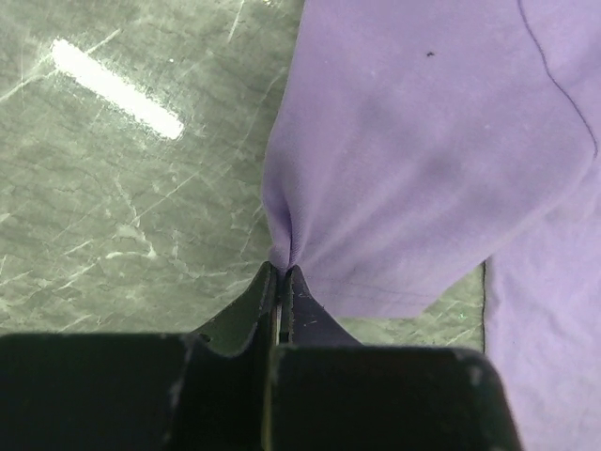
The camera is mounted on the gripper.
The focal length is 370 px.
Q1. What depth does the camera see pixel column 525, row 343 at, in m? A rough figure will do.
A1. 0.28 m.

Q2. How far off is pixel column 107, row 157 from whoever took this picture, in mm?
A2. Its depth is about 164 mm.

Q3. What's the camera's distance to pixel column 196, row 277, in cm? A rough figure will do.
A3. I'd estimate 20 cm.

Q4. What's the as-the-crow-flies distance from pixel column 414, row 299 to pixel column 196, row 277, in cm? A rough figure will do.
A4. Around 14 cm, point to point.

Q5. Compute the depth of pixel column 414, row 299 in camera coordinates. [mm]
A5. Close to 235 mm.

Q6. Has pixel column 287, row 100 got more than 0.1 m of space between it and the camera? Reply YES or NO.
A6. YES.

